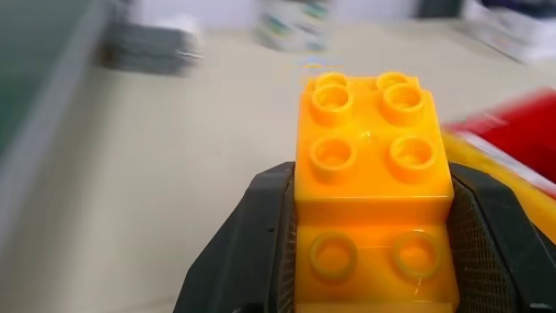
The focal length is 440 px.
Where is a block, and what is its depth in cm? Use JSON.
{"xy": [373, 186], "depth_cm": 8.5}
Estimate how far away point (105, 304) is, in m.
0.216
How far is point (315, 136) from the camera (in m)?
0.095
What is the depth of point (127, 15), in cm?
46.2
